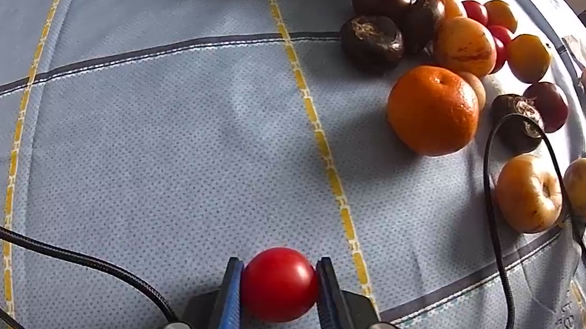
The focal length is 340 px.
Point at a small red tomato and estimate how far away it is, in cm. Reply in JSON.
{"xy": [278, 283], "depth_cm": 11.0}
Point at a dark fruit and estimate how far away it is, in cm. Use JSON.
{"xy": [370, 38], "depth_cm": 17.3}
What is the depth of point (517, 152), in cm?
18.1
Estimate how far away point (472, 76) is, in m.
0.172
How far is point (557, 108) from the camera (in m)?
0.174
